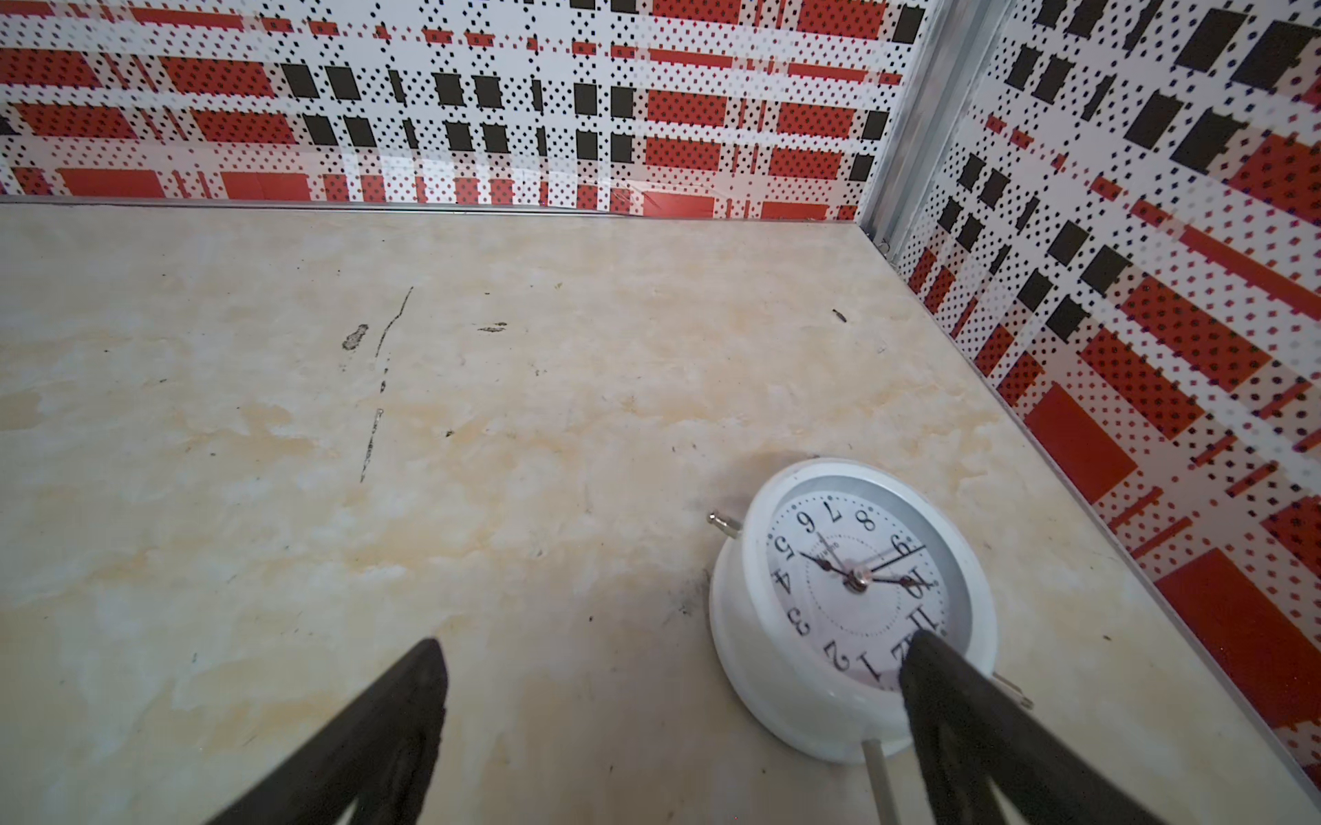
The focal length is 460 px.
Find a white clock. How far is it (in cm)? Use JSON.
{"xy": [851, 607], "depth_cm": 14.7}
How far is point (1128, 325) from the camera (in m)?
0.271
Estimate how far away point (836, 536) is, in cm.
16.1
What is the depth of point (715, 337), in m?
0.297
